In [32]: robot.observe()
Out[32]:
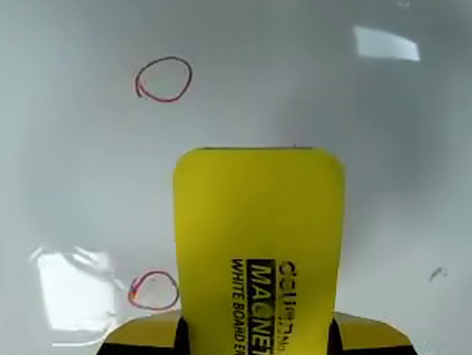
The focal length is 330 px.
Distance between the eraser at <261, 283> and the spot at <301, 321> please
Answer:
0.7 inches
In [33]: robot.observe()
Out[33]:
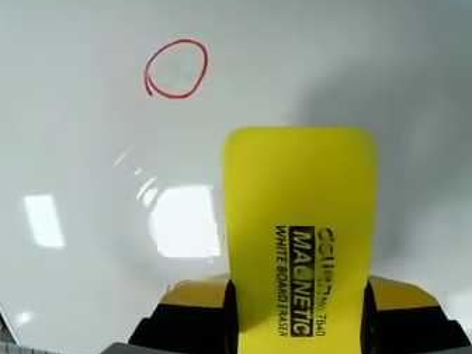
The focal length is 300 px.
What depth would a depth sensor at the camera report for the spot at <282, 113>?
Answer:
5.9 inches
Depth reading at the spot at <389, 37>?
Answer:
5.0 inches
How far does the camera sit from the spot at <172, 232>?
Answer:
7.2 inches
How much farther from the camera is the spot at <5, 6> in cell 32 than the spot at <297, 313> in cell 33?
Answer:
5.0 inches
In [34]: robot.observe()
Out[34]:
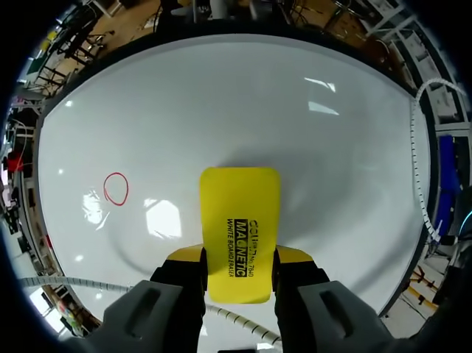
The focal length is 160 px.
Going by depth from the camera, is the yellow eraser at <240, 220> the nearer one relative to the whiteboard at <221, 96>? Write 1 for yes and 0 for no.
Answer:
1
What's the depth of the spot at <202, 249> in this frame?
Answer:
3.5 inches
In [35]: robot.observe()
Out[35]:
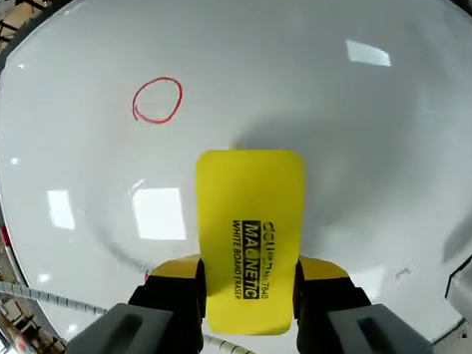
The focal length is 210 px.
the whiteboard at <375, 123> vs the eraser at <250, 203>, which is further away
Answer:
The whiteboard
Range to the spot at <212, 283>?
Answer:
3.6 inches
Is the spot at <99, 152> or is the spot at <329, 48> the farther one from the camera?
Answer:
The spot at <99, 152>
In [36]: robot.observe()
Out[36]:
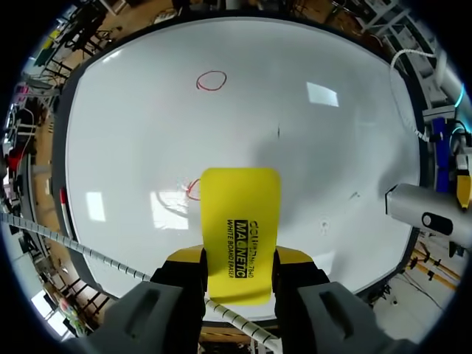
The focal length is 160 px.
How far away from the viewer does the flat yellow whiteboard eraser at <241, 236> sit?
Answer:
3.4 inches
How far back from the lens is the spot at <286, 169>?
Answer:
7.5 inches
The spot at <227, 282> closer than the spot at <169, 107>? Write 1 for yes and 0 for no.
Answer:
1
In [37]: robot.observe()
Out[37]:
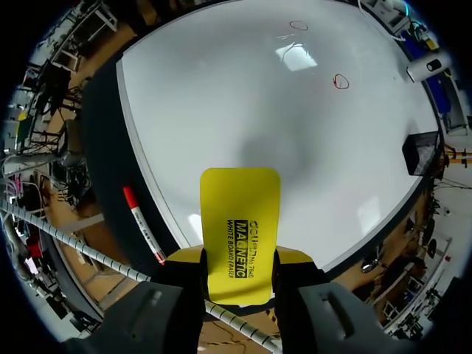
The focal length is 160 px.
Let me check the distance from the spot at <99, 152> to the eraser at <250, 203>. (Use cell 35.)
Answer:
5.5 inches
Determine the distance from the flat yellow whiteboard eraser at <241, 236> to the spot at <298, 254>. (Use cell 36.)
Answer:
1.5 inches
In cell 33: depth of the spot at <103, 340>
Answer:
9.1 inches
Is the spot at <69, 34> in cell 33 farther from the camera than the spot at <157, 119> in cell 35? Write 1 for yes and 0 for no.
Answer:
1
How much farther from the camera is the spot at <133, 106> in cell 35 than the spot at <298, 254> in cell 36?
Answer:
2.2 inches
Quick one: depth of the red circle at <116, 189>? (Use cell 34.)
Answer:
4.8 inches
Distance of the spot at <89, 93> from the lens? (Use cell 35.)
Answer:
5.6 inches
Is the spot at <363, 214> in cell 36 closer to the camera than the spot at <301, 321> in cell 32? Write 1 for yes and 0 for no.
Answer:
0
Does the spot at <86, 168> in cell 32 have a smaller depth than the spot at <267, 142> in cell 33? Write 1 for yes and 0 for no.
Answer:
0
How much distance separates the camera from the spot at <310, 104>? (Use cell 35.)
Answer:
5.1 inches
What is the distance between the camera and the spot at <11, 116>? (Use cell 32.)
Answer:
8.4 inches
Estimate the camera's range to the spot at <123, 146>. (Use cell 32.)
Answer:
8.7 inches
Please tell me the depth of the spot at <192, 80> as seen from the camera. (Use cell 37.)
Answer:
7.4 inches
